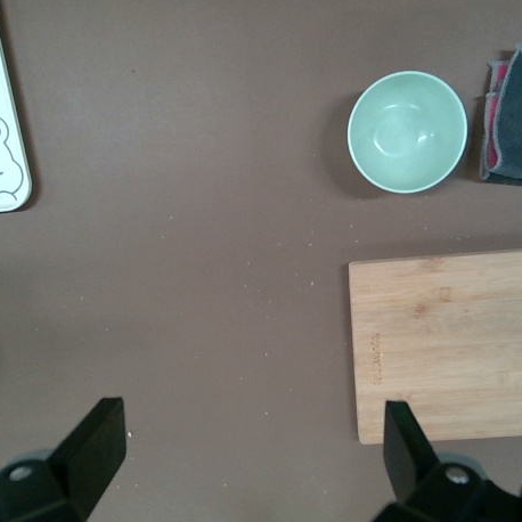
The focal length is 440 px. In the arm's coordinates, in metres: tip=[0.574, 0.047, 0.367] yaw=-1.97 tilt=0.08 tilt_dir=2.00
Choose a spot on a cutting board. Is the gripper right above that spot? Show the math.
Cutting board: at (453, 339)
Going straight down, the gripper lands at: (292, 246)
Gap right in the picture ~ 0.191 m
Gap up in the picture ~ -0.110 m
Picture right, in the arm's axes = (cos(yaw), sin(yaw)) = (cos(-1.97), sin(-1.97)) = (-0.389, -0.921)
Picture up, in the arm's axes = (-sin(yaw), cos(yaw)) = (0.921, -0.389)
Move = gap right * picture right + gap up * picture up = 0.191 * (-0.389, -0.921) + (-0.110) * (0.921, -0.389) = (-0.176, -0.133) m
Goal = tip + move = (0.574, 0.047) + (-0.176, -0.133) = (0.398, -0.086) m
Length of the move = sqrt((-0.176)**2 + (-0.133)**2) = 0.221 m
Lined up (within 0.02 m)? 0.221 >= 0.02, so no
